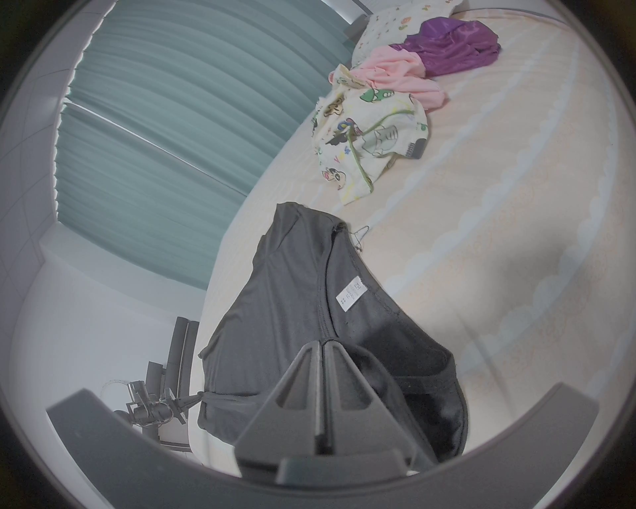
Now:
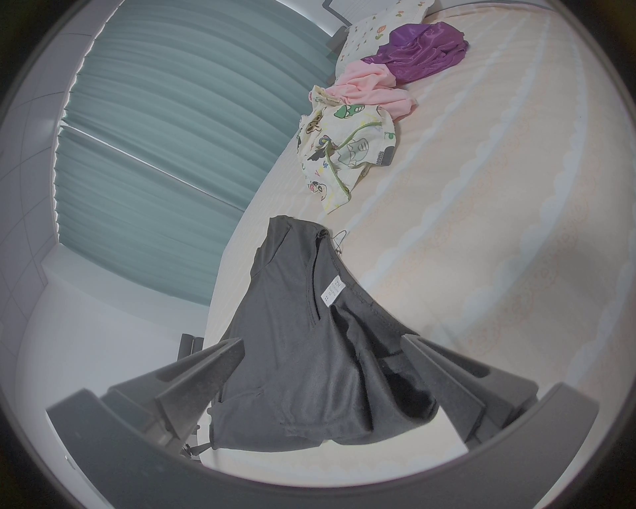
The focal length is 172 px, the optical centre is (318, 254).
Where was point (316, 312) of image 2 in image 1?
[329, 315]
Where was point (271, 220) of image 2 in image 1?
[279, 206]
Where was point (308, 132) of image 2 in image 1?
[326, 115]
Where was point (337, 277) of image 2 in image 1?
[357, 278]
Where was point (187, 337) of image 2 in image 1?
[182, 320]
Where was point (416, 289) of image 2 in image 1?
[450, 302]
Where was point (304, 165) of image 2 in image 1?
[321, 149]
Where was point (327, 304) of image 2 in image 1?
[344, 308]
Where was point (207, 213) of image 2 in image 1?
[209, 195]
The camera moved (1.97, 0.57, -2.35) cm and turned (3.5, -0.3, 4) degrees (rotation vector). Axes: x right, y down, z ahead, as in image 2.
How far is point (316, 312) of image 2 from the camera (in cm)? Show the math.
In image 1: (329, 315)
Lens distortion: small
Without the rotation = (329, 315) rotated by (-3.5, 0.3, -4) degrees = (335, 326)
Parallax in x = 335 - 316 = 19 px
Pixels from centre = 335 - 318 = 17 px
Depth = (focal length * move right - pixels from centre * move ahead) / parallax = (172 * 1.97 - 17 * (-2.35)) / 19 = (338.84 - (-39.95)) / 19 = 378.79 / 19 = 19.9 cm
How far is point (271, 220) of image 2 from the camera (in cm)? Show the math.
In image 1: (279, 206)
Lens distortion: small
Without the rotation = (279, 206) rotated by (-3.5, 0.3, -4) degrees = (278, 220)
Parallax in x = 278 - 271 = 7 px, too small to triangulate
Depth by eye: about 41.5 cm
